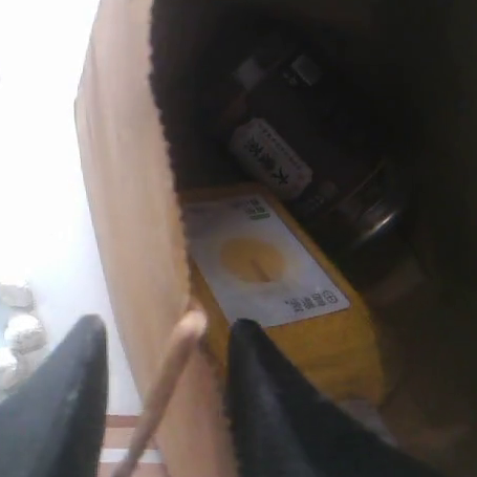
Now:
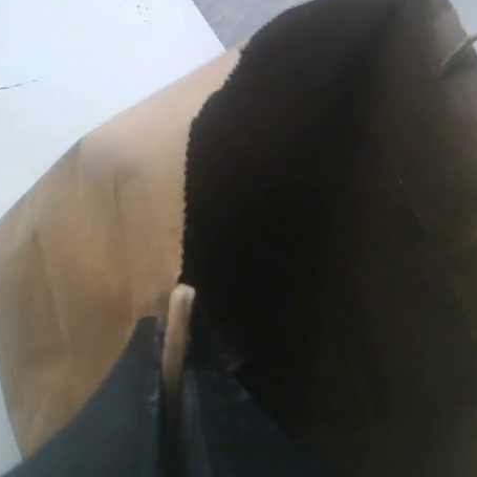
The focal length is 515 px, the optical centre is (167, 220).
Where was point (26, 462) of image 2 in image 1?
on the gripper
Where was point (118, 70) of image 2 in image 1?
out of view
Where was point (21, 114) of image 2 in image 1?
out of view
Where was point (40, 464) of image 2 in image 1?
on the gripper
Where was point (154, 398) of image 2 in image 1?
on the gripper
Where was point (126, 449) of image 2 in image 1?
on the gripper
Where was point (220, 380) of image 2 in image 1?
on the gripper
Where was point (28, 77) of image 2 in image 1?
out of view
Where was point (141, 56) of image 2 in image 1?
out of view
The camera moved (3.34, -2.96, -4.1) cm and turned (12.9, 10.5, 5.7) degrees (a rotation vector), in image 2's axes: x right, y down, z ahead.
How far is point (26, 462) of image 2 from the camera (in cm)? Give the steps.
In image 1: it moves with the camera, so can't triangulate
Estimated depth ≈ 6.5 cm
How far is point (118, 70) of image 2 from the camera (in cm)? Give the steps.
In image 1: out of view, so can't triangulate
Estimated depth ≈ 50.9 cm
